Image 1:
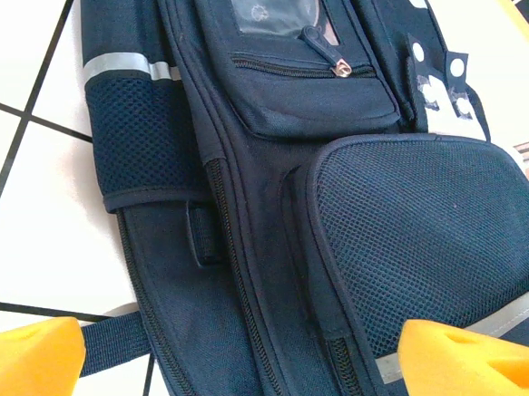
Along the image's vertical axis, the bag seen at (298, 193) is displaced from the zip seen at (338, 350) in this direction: up.
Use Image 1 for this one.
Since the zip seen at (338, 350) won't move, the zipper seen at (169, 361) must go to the right in the image to meet it.
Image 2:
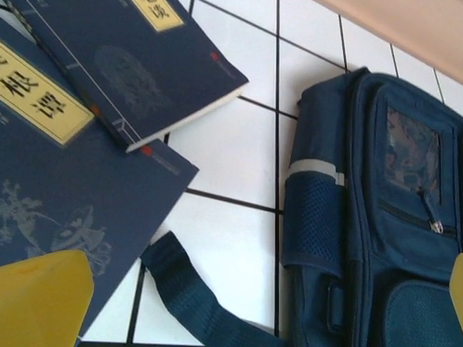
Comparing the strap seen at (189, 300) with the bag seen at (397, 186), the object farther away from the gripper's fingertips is the bag.
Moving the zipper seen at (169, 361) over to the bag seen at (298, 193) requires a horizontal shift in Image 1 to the right.
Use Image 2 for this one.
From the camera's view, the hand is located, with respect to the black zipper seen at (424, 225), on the left.
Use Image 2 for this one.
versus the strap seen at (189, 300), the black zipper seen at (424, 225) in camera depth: farther
